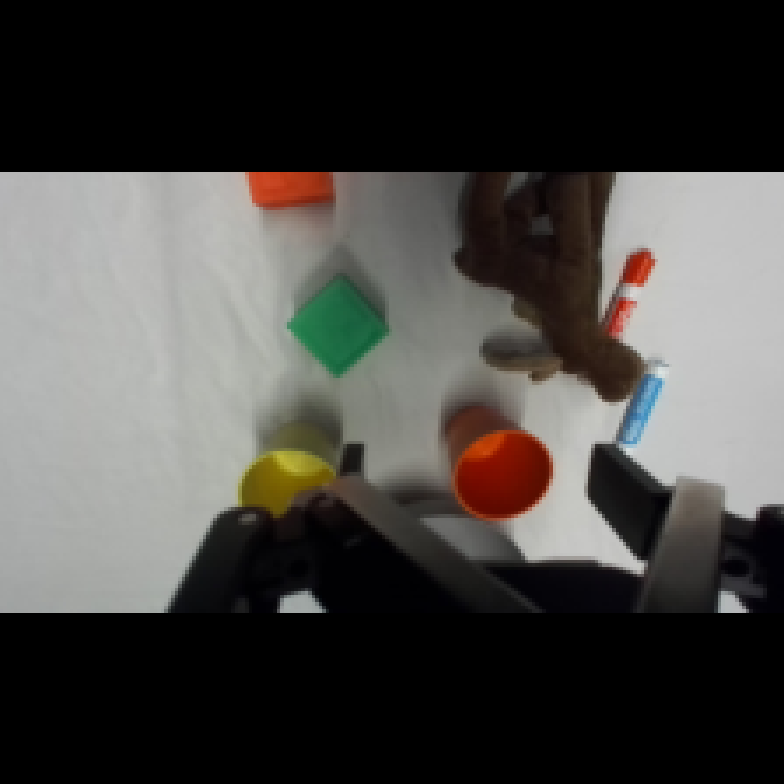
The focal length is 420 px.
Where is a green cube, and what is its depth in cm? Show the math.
Pixel: (337, 323)
Opposite edges: (313, 298), (363, 356)
Size in pixels = √((363 - 313)² + (356 - 298)²) = 77 px
True size ≈ 5.6 cm
Distance from the camera = focal length × true size / size in pixels = 420 × 5.6 / 77 = 30.5 cm
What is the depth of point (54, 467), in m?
0.384
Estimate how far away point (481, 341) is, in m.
0.380
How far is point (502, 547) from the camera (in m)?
0.391
